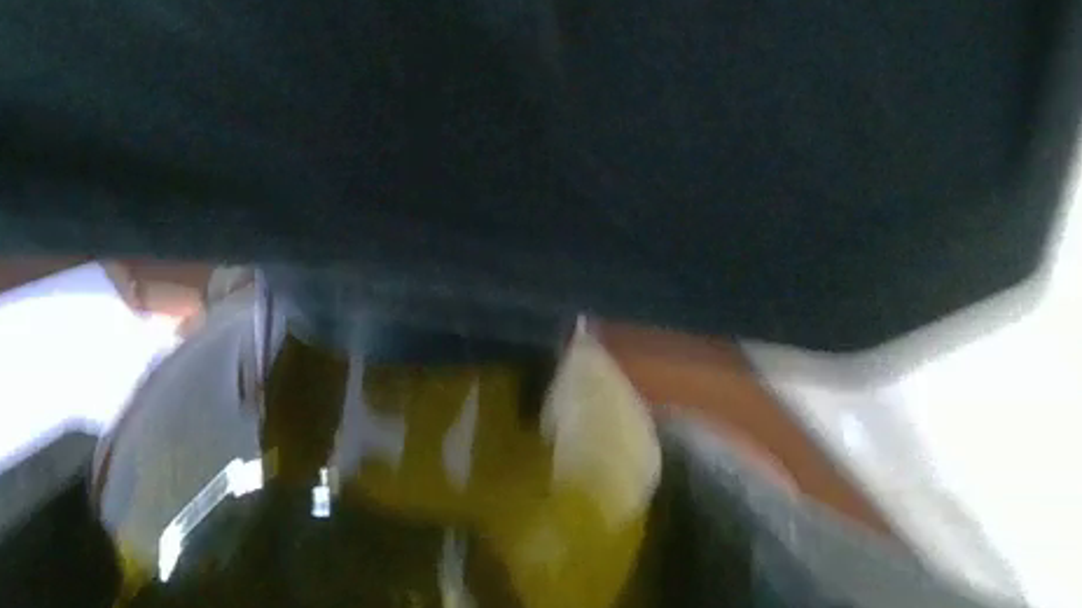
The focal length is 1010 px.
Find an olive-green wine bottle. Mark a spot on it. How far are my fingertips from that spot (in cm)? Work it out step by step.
Where the fingertips would meet: at (385, 439), depth ≈ 14.8 cm
Olive-green wine bottle: at (377, 503), depth ≈ 8.9 cm
Forward = object depth - fingertip depth = 8.9 - 14.8 = -5.9 cm
Right of the fingertips ≈ 0.2 cm
Down from the fingertips ≈ -0.4 cm
Total distance = √(forward² + right² + down²) = √((-5.9)² + 0.2² + (-0.4)²) = 5.9 cm
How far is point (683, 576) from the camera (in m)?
0.115
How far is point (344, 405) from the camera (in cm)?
8.7
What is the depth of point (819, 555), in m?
0.090
